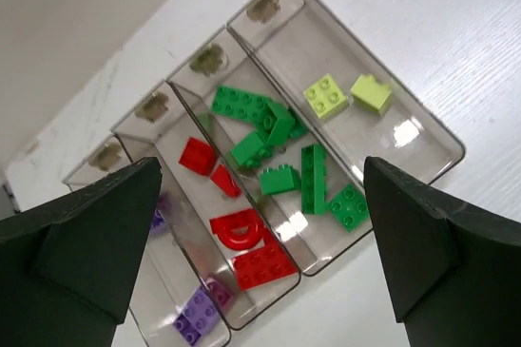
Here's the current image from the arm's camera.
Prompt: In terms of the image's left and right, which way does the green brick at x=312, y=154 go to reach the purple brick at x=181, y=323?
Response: Left

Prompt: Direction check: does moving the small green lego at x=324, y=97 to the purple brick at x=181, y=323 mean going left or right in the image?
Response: Left

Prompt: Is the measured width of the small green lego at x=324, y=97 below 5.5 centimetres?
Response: Yes

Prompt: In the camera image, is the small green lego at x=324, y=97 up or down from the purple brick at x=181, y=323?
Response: Up

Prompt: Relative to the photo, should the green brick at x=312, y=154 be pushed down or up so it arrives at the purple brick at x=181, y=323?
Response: Down

